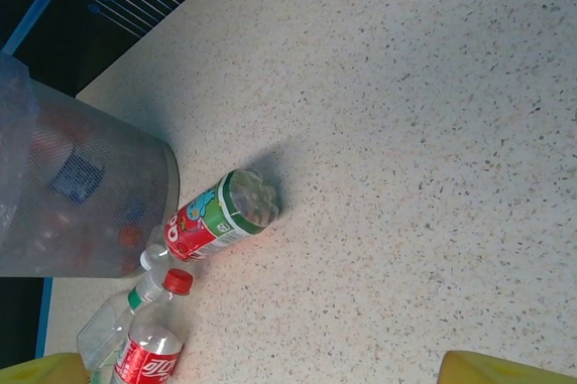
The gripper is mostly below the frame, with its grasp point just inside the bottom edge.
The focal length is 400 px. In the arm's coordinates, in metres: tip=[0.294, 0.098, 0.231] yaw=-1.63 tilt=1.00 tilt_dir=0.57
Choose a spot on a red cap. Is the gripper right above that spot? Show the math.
Red cap: pixel (179, 281)
Spot straight below the gripper: (494, 351)
Offset right in the picture ≈ -0.280 m
Offset up in the picture ≈ 0.071 m
Picture right, in the arm's axes = (cos(yaw), sin(yaw)) = (cos(-1.63), sin(-1.63)) = (-0.059, -0.998)
Picture up, in the arm's axes = (-sin(yaw), cos(yaw)) = (0.998, -0.059)
Move = offset right × picture right + offset up × picture up = -0.280 × (-0.059, -0.998) + 0.071 × (0.998, -0.059) = (0.087, 0.275) m
Target = tip + move = (0.294, 0.098) + (0.087, 0.275) = (0.381, 0.373) m
Distance to move = √(0.087² + 0.275²) = 0.288 m
Lined up (within 0.02 m)? 0.288 ≥ 0.02, so no
